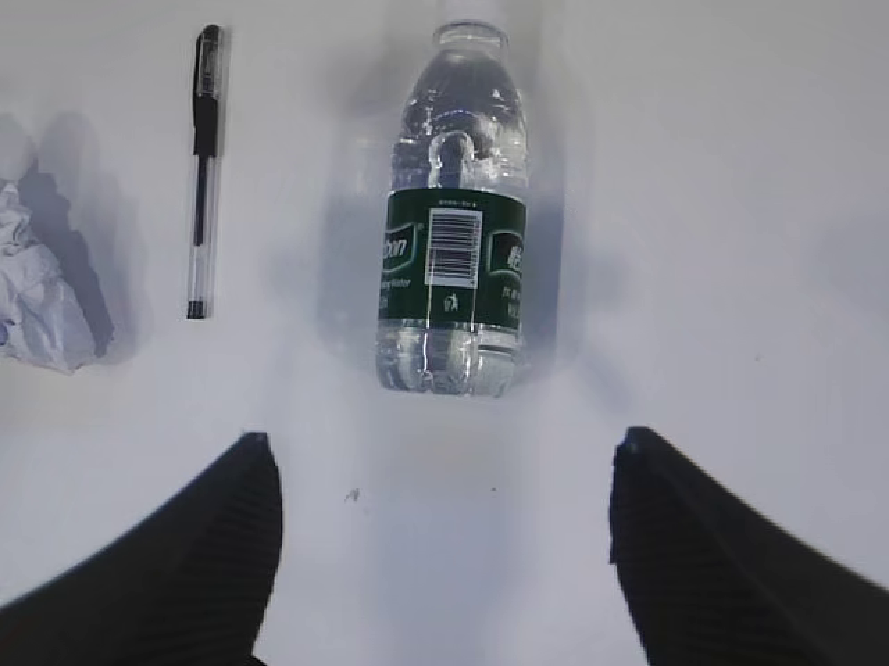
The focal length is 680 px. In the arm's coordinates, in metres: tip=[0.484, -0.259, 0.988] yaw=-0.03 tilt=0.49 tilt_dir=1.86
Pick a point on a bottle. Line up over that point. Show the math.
Bottle: pixel (449, 333)
Spot straight below the gripper: (497, 382)
Offset right in the image: about -0.018 m
Offset up in the image: about 0.020 m
Image right, in the arm's axes = (cos(yaw), sin(yaw)) = (cos(-0.03), sin(-0.03)) = (1.000, -0.030)
Image up, in the arm's axes = (-sin(yaw), cos(yaw)) = (0.030, 1.000)
Move = offset right * image right + offset up * image up = -0.018 * (1.000, -0.030) + 0.020 * (0.030, 1.000) = (-0.017, 0.021) m
Target = tip + move = (0.484, -0.259) + (-0.017, 0.021) = (0.467, -0.238) m
Distance to move = sqrt((-0.017)^2 + 0.021^2) = 0.027 m
Lined up already (within 0.02 m)? 0.027 >= 0.02, so no
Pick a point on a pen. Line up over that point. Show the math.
Pen: pixel (209, 54)
Spot straight below the gripper: (497, 382)
Offset right in the image: about -0.149 m
Offset up in the image: about 0.163 m
Image right, in the arm's axes = (cos(yaw), sin(yaw)) = (cos(-0.03), sin(-0.03)) = (1.000, -0.030)
Image up, in the arm's axes = (-sin(yaw), cos(yaw)) = (0.030, 1.000)
Move = offset right * image right + offset up * image up = -0.149 * (1.000, -0.030) + 0.163 * (0.030, 1.000) = (-0.144, 0.167) m
Target = tip + move = (0.484, -0.259) + (-0.144, 0.167) = (0.340, -0.092) m
Distance to move = sqrt((-0.144)^2 + 0.167^2) = 0.221 m
Lined up already (within 0.02 m)? 0.221 >= 0.02, so no
